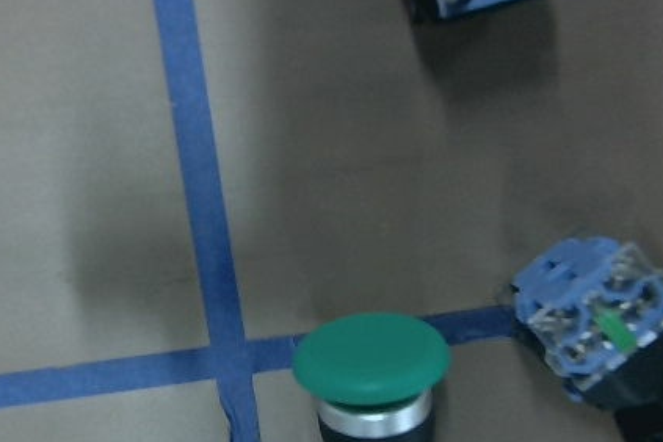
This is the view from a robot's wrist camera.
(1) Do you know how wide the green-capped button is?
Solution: 3.8 cm
